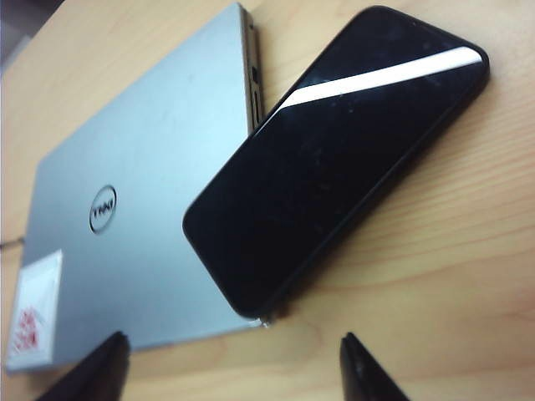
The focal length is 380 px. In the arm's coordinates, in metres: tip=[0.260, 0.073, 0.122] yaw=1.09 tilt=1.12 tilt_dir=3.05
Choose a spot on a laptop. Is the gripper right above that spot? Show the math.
Laptop: at (135, 225)
Where the gripper would land: (387, 363)
Offset right in the image ≈ -0.172 m
Offset up in the image ≈ 0.093 m
Image right, in the arm's axes = (cos(yaw), sin(yaw)) = (cos(1.09), sin(1.09)) = (0.462, 0.887)
Image up, in the arm's axes = (-sin(yaw), cos(yaw)) = (-0.887, 0.462)
Move = offset right · image right + offset up · image up = -0.172 · (0.462, 0.887) + 0.093 · (-0.887, 0.462) = (-0.162, -0.110) m
Target = tip + move = (0.260, 0.073) + (-0.162, -0.110) = (0.098, -0.037) m
Length of the move = √((-0.162)² + (-0.110)²) = 0.196 m
Lined up (within 0.02 m)? 0.196 ≥ 0.02, so no
